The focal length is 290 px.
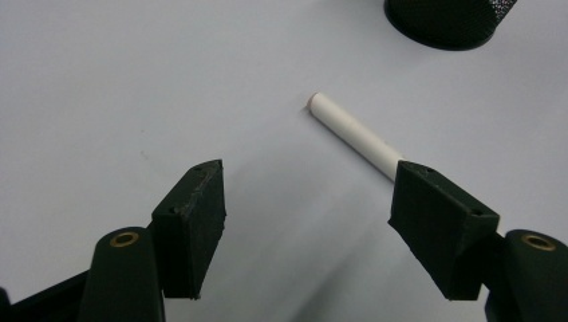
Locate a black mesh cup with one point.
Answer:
(445,20)

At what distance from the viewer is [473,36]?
8.01 inches

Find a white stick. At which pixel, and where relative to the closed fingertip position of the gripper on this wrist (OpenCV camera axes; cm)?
(351, 134), offset (2.7, -2.2, 4.4)

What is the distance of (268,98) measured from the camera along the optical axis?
0.585 feet

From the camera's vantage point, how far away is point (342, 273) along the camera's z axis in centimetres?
13.1

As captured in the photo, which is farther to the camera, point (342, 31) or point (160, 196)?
point (342, 31)

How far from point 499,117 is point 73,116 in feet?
0.834

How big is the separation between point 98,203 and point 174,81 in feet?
0.279

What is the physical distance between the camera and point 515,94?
18.7 cm

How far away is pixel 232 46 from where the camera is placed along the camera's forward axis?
20.1 cm

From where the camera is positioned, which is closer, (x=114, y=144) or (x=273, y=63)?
(x=114, y=144)

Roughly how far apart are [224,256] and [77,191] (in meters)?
0.083

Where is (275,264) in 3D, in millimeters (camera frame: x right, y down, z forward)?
(-4, 47, 131)

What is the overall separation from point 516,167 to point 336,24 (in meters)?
0.149

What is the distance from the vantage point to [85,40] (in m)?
0.200

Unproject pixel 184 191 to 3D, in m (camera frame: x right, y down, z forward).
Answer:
(-0.026, 0.008, 0.077)

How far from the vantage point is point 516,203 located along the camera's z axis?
0.149 metres

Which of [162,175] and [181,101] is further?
[181,101]

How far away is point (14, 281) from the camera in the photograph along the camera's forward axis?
12.4cm
